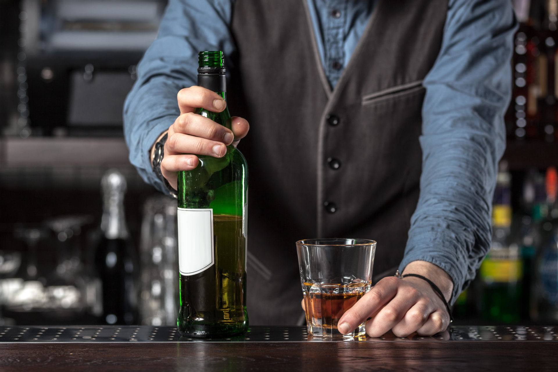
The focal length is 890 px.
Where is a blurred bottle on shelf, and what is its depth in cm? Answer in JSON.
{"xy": [502, 261], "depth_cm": 173.4}
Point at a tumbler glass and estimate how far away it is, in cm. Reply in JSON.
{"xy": [334, 280], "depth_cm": 86.9}
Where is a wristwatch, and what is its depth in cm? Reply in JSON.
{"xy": [157, 163], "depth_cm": 106.2}
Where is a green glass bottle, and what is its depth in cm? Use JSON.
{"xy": [212, 230], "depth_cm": 85.4}
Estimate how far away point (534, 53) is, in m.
1.731
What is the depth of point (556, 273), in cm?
172.0
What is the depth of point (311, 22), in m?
1.298
